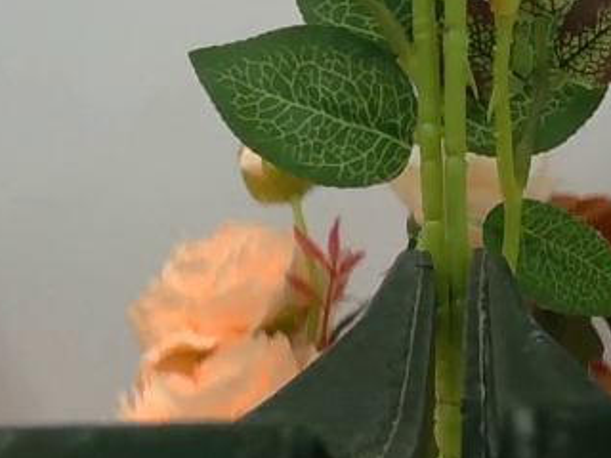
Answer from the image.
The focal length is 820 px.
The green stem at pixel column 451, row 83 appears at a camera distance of 5.3 inches.
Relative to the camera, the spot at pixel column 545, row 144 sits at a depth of 6.0 inches.
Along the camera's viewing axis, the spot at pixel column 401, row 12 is 5.6 inches out.
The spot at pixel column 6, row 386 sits 21.0 inches from the camera.
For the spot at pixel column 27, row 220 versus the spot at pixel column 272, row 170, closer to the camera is the spot at pixel column 272, row 170.
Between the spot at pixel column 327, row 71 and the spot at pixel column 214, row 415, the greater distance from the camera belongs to the spot at pixel column 214, row 415.
